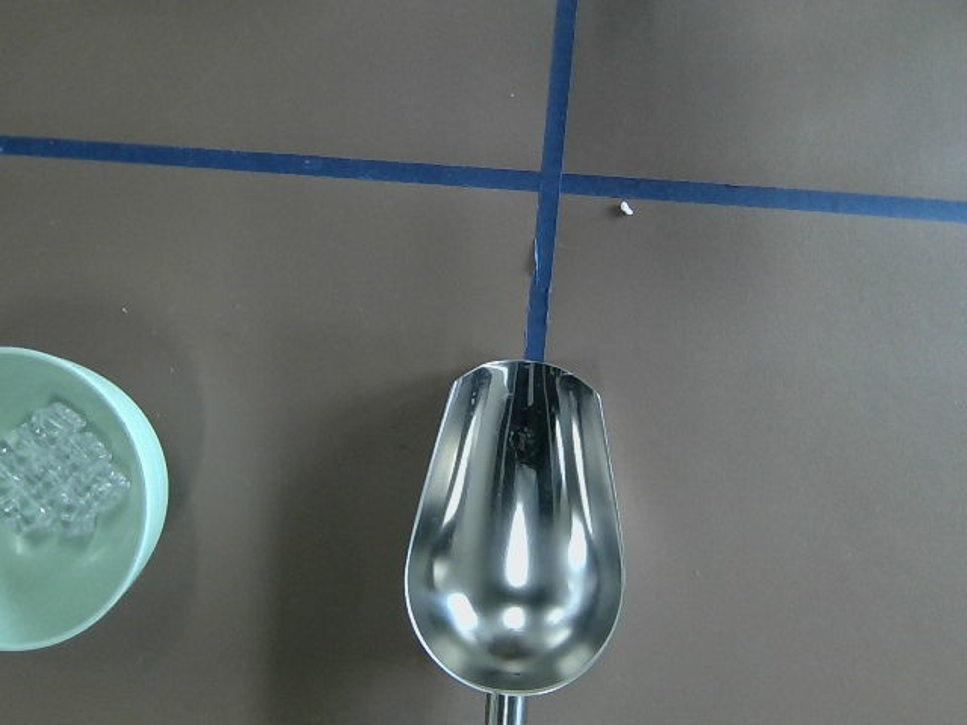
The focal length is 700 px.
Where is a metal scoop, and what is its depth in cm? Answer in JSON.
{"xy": [515, 574], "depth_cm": 32.6}
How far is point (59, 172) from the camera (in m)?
0.364
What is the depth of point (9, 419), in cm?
35.7
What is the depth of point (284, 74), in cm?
35.5
